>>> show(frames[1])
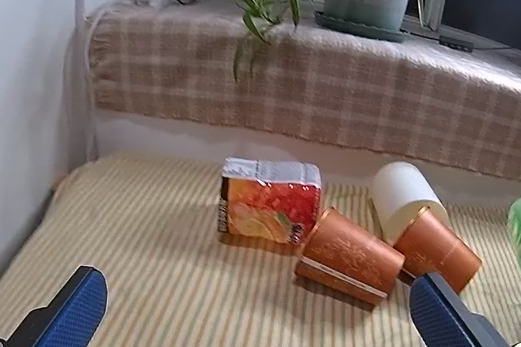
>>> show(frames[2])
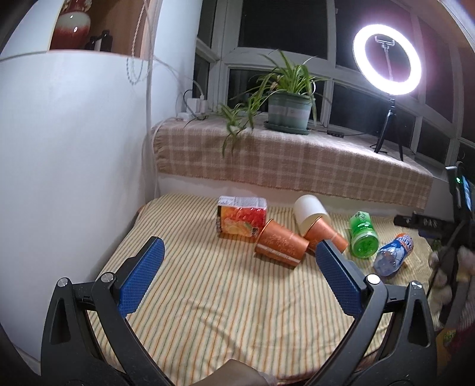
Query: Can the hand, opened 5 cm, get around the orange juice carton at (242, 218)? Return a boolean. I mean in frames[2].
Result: false
